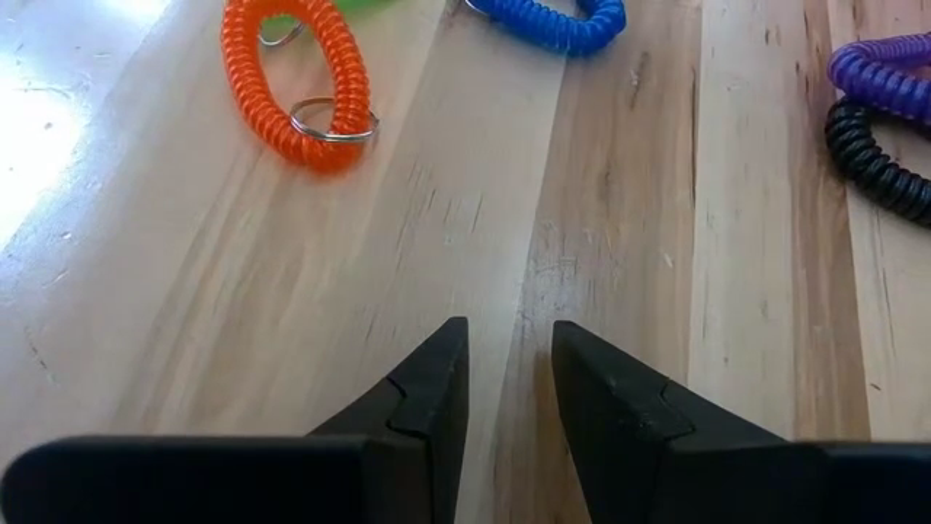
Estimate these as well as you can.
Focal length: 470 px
**Numbering them 1 and 2 from the left in this photo, which gets number 1, the blue coil located at column 560, row 22 or the orange coil located at column 298, row 73?**
the orange coil

**With only leftward moves allowed in the camera's view, which of the orange coil located at column 298, row 73 or the blue coil located at column 560, row 22 should be moved to close the gap between them?**
the blue coil

